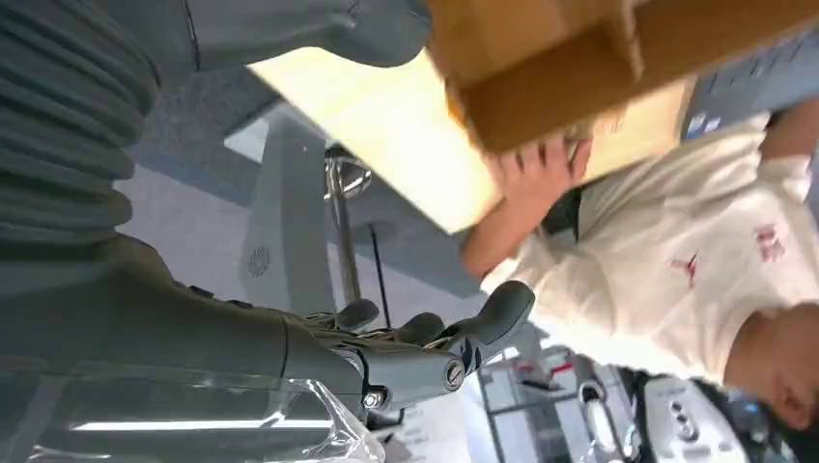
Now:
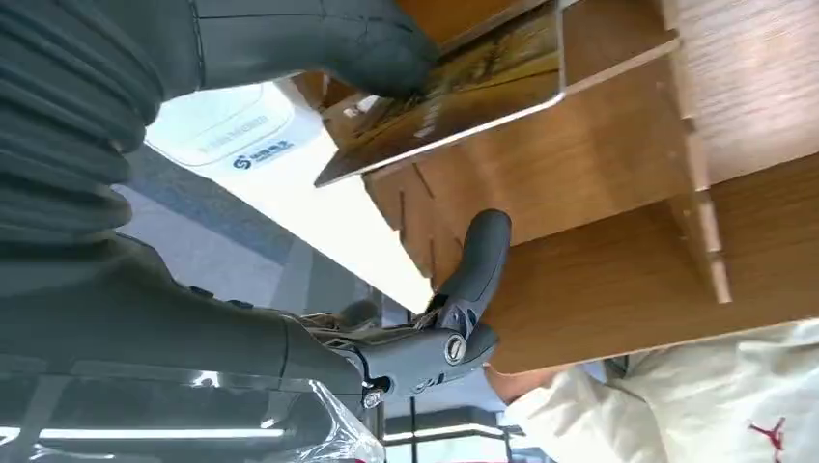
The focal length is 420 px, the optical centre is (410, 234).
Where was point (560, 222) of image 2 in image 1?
[526, 49]
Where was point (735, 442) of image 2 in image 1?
[662, 274]
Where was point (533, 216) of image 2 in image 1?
[506, 46]
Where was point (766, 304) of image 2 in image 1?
[663, 74]
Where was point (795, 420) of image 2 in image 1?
[705, 253]
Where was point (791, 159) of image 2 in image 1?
out of view
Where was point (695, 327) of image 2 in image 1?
[621, 97]
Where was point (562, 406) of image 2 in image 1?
[528, 270]
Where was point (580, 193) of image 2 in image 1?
[540, 21]
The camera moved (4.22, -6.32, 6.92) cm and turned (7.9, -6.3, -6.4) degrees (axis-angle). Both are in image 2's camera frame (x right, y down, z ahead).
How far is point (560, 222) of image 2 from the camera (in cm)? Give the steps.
Match in image 1: (526, 49)
Lens distortion: small
Without the rotation = (526, 49) rotated by (-7.9, 6.3, 6.4) degrees = (587, 125)
Shift in y = 125 - 222 = -97 px
Pixels from centre = 125 - 234 = -109 px
Depth = (focal length × move down - pixels from centre × move ahead) / shift = (420 × (-6.32) - (-109) × 6.92) / (-97) = (-2654.4 - (-754.28)) / (-97) = -1900.12 / (-97) = 19.6 cm
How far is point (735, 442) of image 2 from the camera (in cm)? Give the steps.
Match in image 1: (662, 274)
Lens distortion: small
Without the rotation = (662, 274) rotated by (-7.9, 6.3, 6.4) degrees = (728, 373)
Shift in y = 373 - 442 = -69 px
Pixels from centre = 373 - 234 = 139 px
Depth = (focal length × move down - pixels from centre × move ahead) / shift = (420 × (-6.32) - 139 × 6.92) / (-69) = (-2654.4 - 961.88) / (-69) = -3616.28 / (-69) = 52.4 cm
